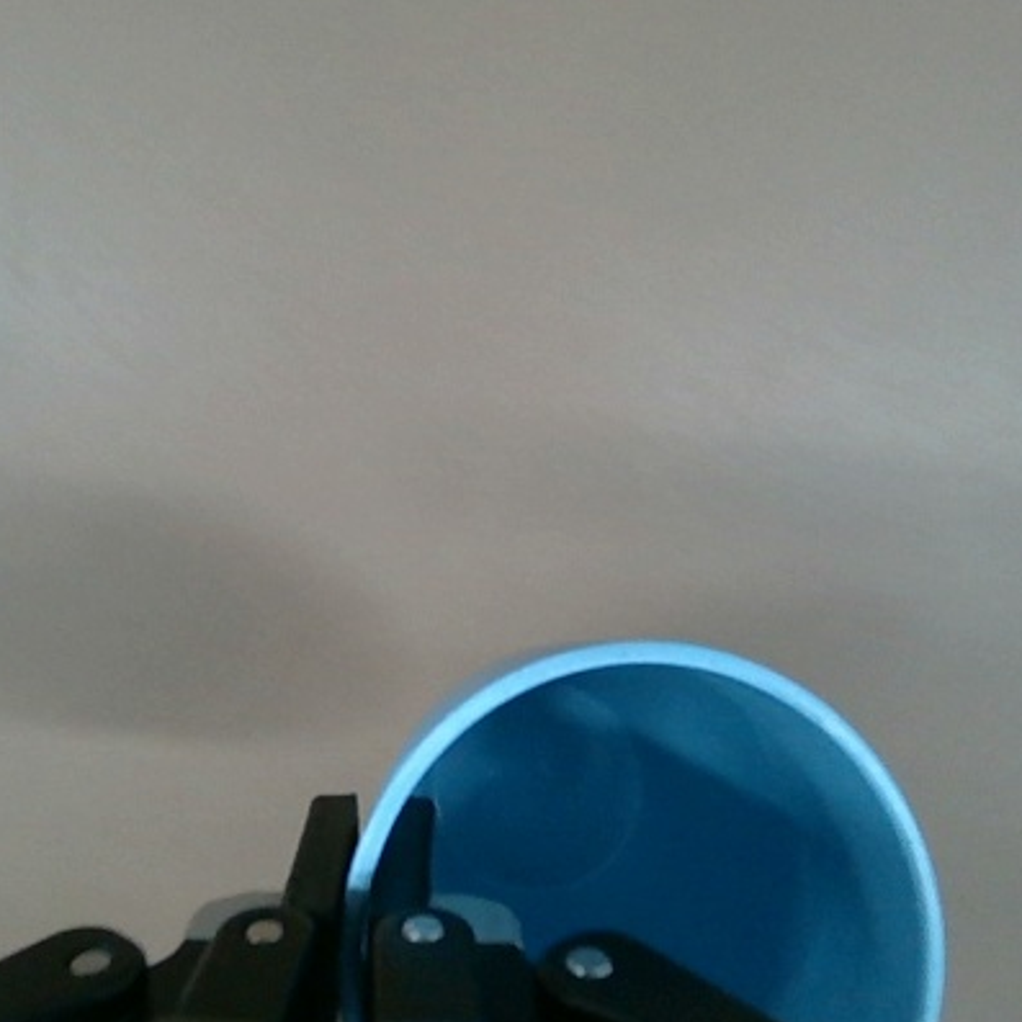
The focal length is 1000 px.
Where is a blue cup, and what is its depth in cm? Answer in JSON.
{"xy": [660, 791], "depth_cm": 20.3}
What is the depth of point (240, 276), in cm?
31.1
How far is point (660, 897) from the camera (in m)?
0.193
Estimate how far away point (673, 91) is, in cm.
31.3
